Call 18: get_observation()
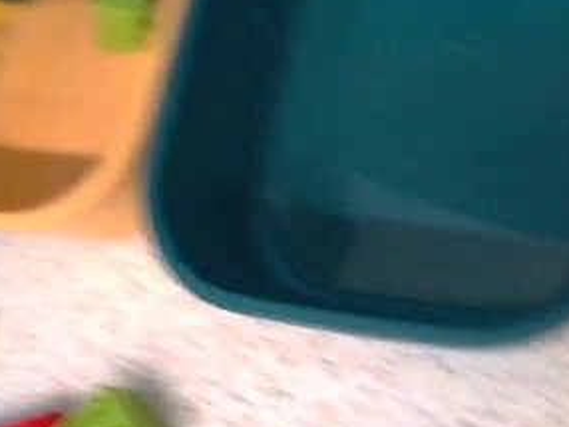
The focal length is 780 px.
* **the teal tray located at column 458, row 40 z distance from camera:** 0.299 m
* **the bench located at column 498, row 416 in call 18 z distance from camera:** 0.255 m
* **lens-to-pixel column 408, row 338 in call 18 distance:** 0.209 m
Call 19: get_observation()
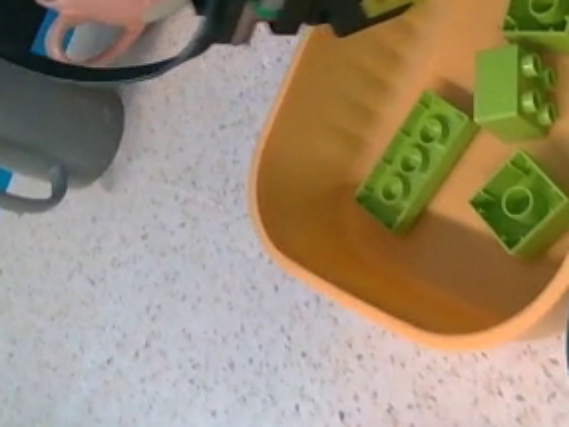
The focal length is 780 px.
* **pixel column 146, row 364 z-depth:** 0.469 m
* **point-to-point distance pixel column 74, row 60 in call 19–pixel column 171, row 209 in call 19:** 0.123 m
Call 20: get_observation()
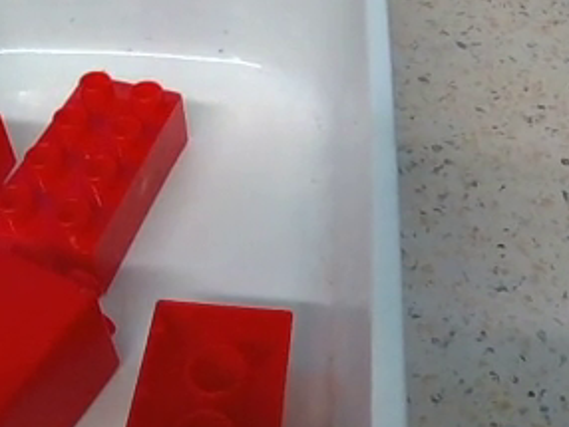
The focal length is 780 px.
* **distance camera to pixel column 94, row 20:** 0.269 m
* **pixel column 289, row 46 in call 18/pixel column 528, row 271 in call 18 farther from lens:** pixel column 289, row 46 in call 18
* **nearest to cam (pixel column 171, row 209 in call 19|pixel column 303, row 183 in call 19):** pixel column 303, row 183 in call 19
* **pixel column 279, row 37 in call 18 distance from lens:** 0.321 m
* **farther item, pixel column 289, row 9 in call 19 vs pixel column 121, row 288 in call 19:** pixel column 121, row 288 in call 19
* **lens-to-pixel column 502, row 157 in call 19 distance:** 0.340 m
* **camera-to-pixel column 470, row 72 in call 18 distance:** 0.293 m
